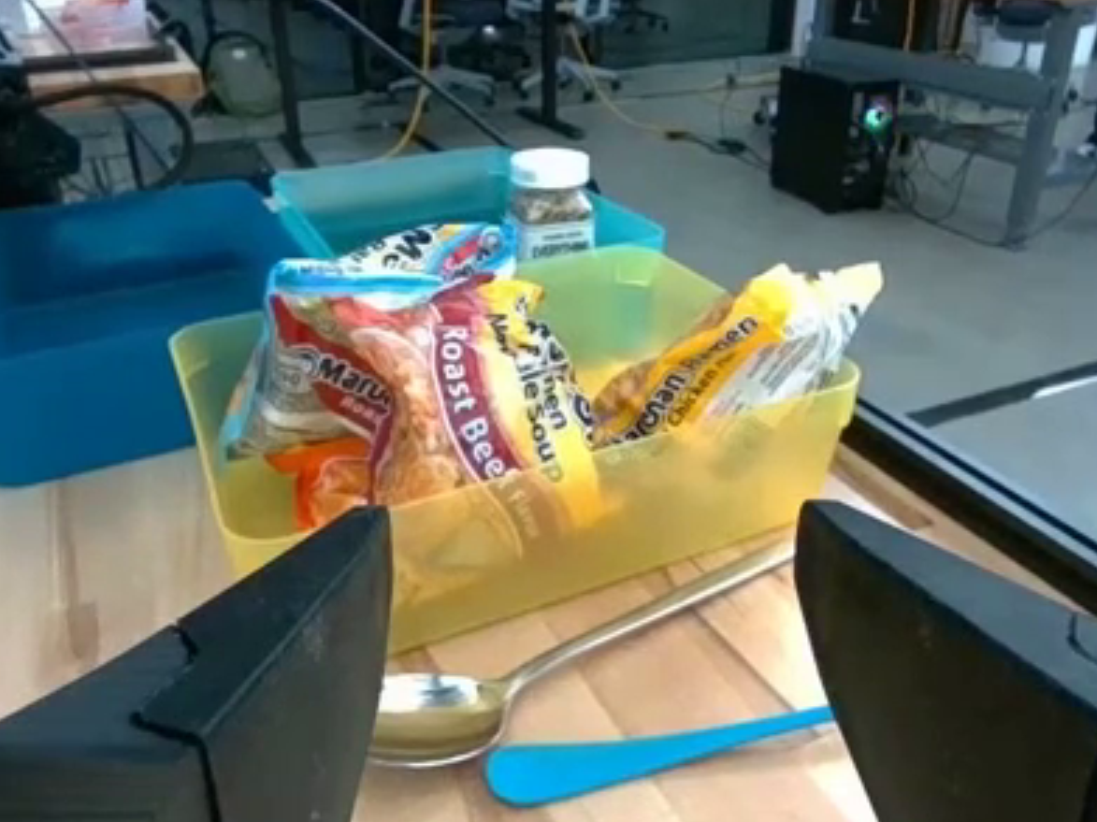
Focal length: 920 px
The length of the yellow snack bag at (761, 352) is about 10.6 centimeters.
To fit around the yellow snack bag at (761, 352), the fingers should spread 4.1 centimeters.
Measured from the camera, the yellow snack bag at (761, 352) is 33.0 centimeters away.
